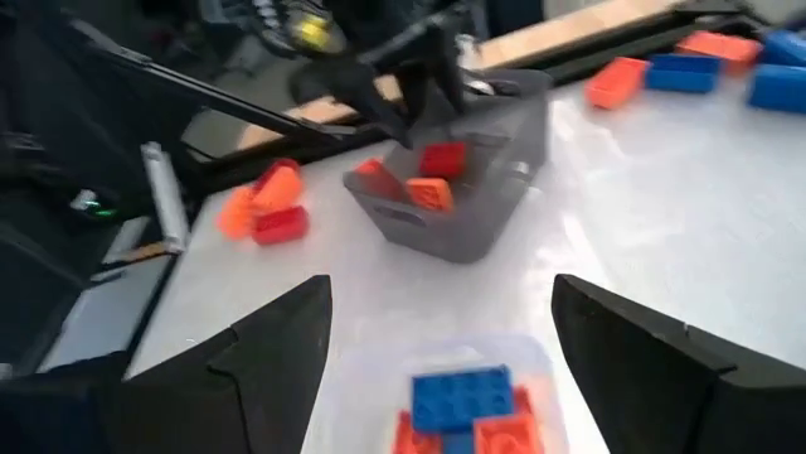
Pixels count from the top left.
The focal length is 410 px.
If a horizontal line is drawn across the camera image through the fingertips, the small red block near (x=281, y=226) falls above it.
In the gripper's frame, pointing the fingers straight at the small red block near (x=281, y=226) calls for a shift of 15.1 cm left and 11.1 cm down.
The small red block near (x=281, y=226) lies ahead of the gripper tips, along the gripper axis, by 34.6 cm.
